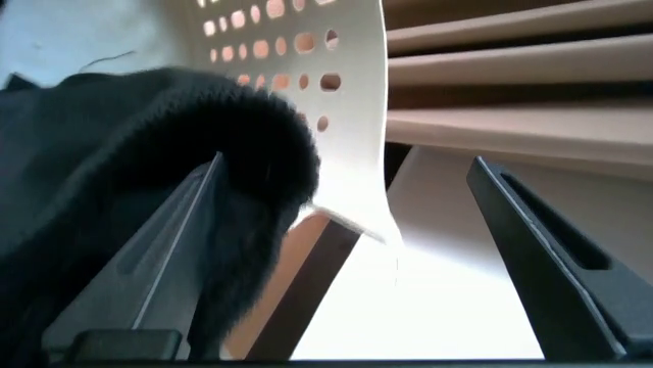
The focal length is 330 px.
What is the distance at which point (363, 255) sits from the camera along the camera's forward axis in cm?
60.9

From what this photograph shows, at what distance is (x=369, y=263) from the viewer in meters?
0.59

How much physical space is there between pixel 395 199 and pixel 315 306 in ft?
0.81

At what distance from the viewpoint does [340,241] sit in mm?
651

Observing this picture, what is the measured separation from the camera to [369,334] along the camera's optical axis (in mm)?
533

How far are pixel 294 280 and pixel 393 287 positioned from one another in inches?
8.19

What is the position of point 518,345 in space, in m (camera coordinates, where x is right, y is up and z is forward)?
(0.258, -0.213, 0.435)

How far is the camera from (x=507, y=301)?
18.24 inches

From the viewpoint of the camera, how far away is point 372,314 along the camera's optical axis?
0.55 m

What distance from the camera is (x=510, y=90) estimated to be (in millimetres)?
405

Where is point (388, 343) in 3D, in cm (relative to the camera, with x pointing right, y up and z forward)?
(9.9, -24.8, 51.2)

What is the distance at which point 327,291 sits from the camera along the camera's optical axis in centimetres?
61.0

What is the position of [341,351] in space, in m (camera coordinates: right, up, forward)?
(0.027, -0.274, 0.543)

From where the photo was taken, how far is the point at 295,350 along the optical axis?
1.911 feet
